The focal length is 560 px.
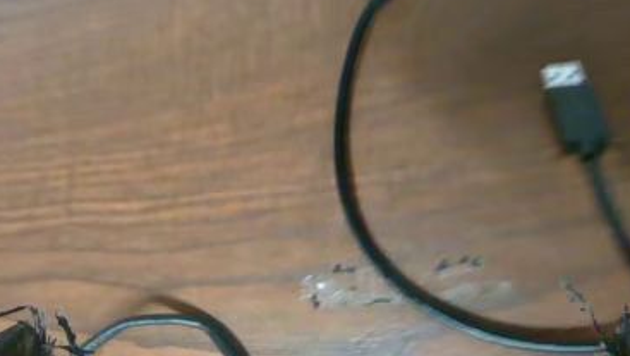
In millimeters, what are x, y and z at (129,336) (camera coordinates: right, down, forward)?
(-87, 74, 262)

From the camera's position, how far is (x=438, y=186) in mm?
219

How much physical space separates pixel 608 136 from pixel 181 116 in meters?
0.183

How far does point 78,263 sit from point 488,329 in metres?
0.197

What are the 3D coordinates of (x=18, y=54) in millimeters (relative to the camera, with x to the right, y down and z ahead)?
(-168, -70, 312)

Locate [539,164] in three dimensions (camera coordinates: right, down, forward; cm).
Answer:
(8.4, -0.5, 20.7)

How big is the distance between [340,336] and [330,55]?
0.118 metres

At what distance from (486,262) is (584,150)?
53 millimetres

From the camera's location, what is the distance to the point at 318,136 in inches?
9.44

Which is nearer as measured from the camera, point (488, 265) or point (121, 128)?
point (488, 265)

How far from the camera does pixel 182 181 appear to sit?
0.859ft

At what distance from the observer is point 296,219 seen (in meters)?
0.239

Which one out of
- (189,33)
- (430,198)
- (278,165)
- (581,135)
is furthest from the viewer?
(189,33)

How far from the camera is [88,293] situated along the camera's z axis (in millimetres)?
274

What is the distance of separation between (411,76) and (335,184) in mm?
54

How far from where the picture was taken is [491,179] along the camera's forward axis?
21.2 cm

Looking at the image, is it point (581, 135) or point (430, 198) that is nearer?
point (581, 135)

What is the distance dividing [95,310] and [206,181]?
86 mm

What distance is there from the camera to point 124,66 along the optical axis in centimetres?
28.3

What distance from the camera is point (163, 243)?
262 millimetres

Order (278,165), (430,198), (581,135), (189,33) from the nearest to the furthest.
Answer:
(581,135)
(430,198)
(278,165)
(189,33)

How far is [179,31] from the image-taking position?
27.3 centimetres

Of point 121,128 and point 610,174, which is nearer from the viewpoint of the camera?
point 610,174
